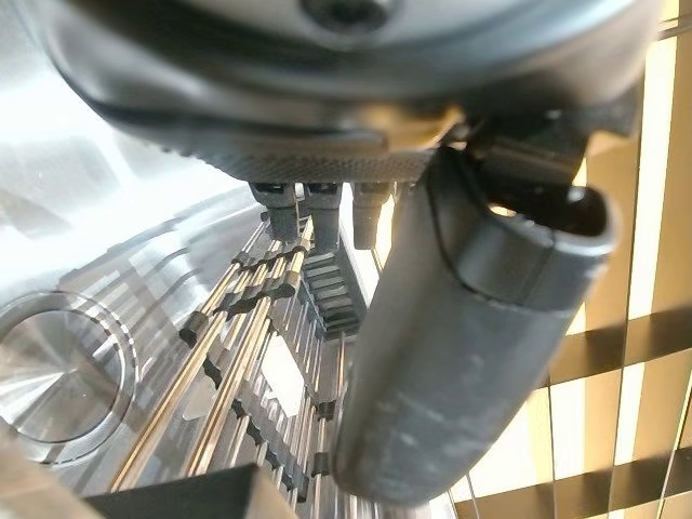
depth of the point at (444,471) 6.9 cm
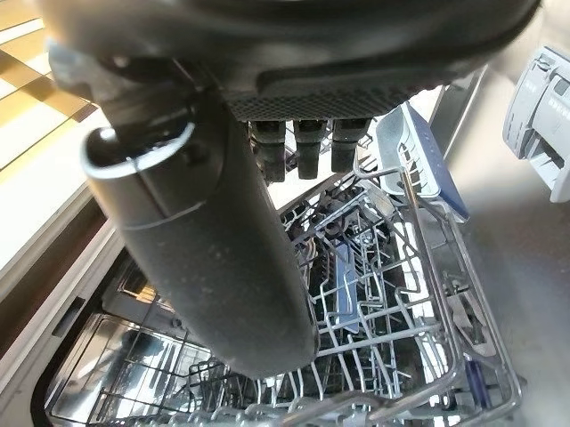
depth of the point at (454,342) 12.8 cm
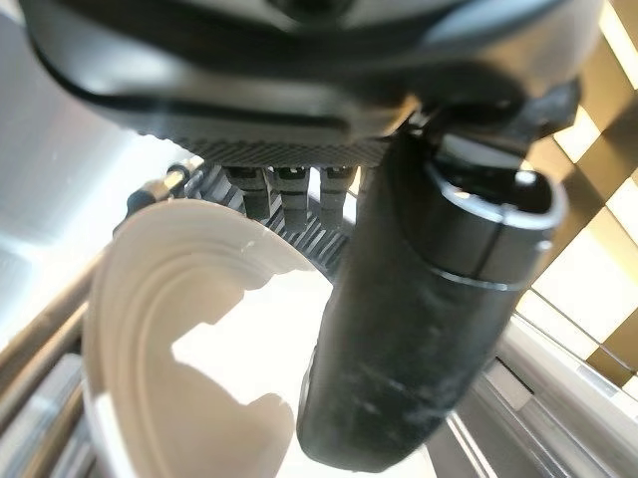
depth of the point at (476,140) 5.4 cm
